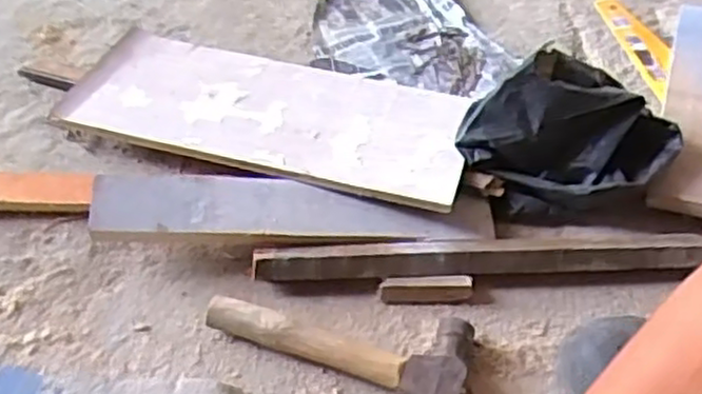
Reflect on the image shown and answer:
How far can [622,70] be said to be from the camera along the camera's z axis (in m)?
0.878

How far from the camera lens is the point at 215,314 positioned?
0.634m

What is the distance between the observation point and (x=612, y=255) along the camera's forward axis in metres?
0.681

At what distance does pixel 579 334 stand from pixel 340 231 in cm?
21.7

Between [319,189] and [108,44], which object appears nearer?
[319,189]

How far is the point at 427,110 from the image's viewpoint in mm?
788

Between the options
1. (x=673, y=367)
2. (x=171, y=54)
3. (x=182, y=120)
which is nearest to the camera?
(x=673, y=367)

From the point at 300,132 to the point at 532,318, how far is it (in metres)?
0.275

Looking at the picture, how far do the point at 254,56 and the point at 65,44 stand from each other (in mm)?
217

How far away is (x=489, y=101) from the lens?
705 mm

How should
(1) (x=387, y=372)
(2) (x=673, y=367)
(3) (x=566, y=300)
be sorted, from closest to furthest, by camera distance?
1. (2) (x=673, y=367)
2. (1) (x=387, y=372)
3. (3) (x=566, y=300)

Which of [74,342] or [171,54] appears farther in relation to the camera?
[171,54]

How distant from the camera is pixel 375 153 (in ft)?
2.388

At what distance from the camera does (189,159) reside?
0.744 m

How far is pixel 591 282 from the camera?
691mm

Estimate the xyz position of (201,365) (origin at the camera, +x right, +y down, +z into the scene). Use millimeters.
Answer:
(-122, 138, 629)

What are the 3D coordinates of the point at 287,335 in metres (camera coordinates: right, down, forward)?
(-0.051, 0.111, 0.619)

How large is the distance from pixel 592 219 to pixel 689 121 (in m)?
0.158

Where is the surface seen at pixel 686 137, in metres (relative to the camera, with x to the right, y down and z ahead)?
(0.331, -0.059, 0.770)

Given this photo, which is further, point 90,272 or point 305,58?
point 305,58

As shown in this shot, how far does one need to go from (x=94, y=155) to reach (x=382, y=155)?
290mm

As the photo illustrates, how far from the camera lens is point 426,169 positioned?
0.716 metres

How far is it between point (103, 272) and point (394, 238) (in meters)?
0.264
